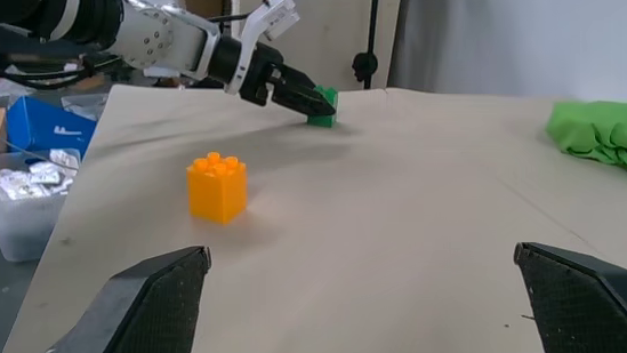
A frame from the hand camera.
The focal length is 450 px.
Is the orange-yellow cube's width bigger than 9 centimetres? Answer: no
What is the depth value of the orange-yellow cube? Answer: 32.6 centimetres
